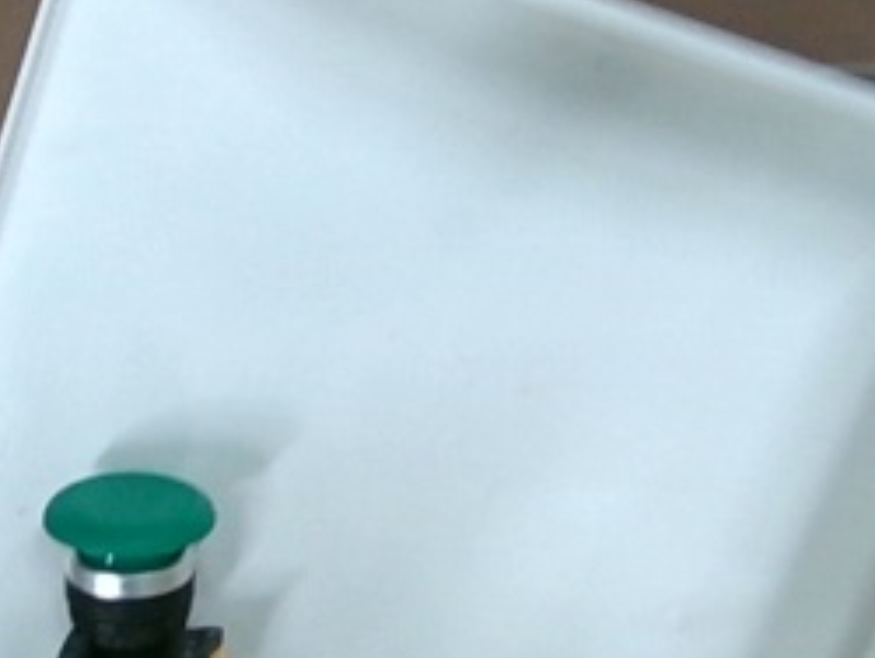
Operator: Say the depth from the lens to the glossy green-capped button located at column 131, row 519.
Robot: 30.2 centimetres
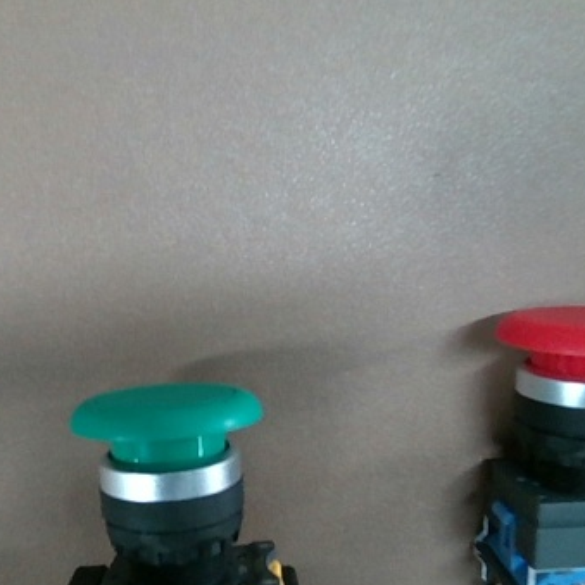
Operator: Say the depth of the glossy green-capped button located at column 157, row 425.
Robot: 12.4 centimetres
